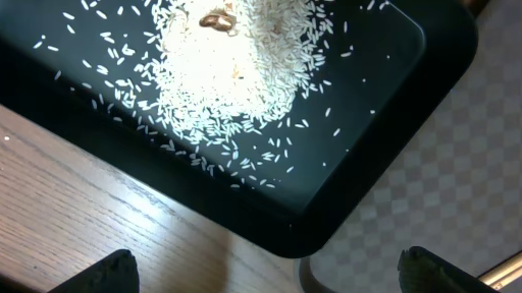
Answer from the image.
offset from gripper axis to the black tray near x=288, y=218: right: 2 cm; down: 9 cm
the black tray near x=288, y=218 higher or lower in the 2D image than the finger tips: higher
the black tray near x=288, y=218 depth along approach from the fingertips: 13 cm
